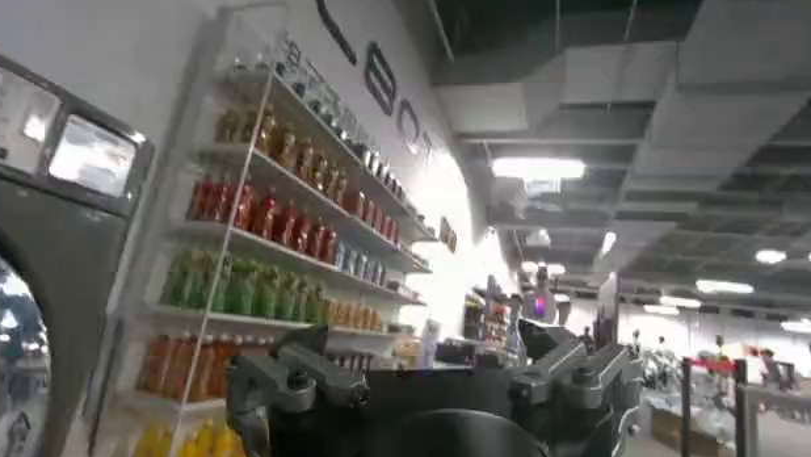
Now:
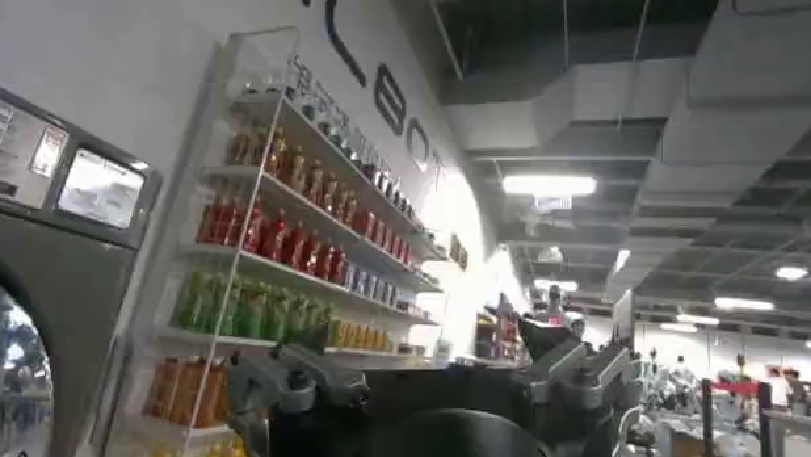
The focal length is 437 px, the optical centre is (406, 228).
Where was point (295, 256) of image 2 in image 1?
[286, 235]
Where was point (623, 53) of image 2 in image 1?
[614, 36]
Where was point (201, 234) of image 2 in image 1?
[191, 211]
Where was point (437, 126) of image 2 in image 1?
[428, 107]
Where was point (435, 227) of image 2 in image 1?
[424, 209]
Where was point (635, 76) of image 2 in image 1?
[625, 60]
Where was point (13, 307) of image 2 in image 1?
[9, 276]
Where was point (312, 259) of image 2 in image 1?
[303, 238]
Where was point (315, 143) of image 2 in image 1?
[306, 121]
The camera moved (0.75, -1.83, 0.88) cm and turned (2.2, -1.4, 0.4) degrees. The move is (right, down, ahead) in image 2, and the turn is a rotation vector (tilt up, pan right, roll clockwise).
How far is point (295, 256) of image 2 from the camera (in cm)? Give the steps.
In image 1: (286, 235)
Lens distortion: small
Corrected for the turn = (286, 235) rotated by (-2.2, 1.4, -0.4) degrees = (297, 253)
Parallax in y = 253 − 256 = -3 px, too small to triangulate
Depth ≈ 204.2 cm
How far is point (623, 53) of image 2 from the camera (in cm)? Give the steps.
In image 1: (614, 36)
Lens distortion: small
Corrected for the turn = (614, 36) rotated by (-2.2, 1.4, -0.4) degrees = (622, 52)
Parallax in x = 622 − 623 = -1 px, too small to triangulate
Depth ≈ 428.0 cm
